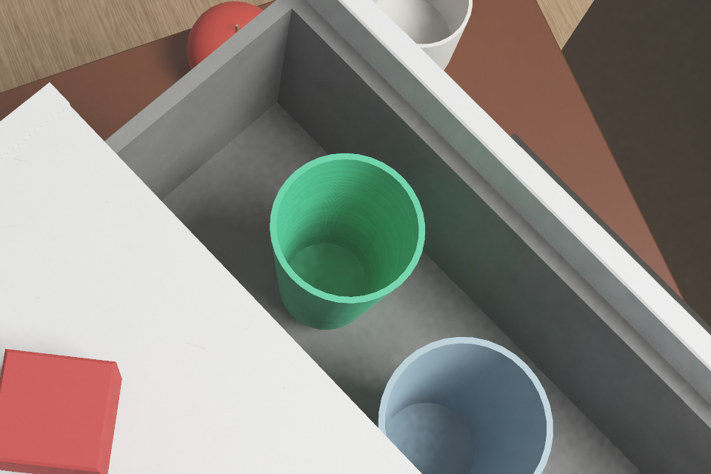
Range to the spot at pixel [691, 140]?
1.432 m
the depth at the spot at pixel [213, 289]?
0.525 m
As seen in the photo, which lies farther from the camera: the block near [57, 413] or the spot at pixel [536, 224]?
the spot at pixel [536, 224]
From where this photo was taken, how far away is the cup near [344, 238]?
0.691 m
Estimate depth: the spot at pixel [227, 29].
1.033 m
